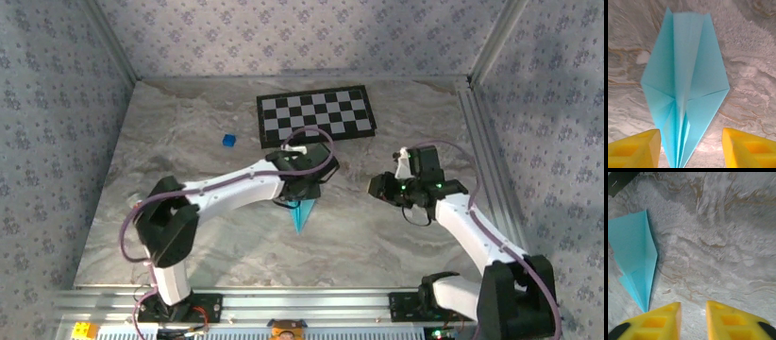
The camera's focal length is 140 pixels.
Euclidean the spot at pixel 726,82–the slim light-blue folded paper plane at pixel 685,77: 6.3 cm
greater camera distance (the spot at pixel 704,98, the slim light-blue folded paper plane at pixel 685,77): the spot at pixel 704,98
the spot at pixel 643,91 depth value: 16.3 cm
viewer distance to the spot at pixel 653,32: 17.0 cm
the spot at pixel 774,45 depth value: 18.4 cm
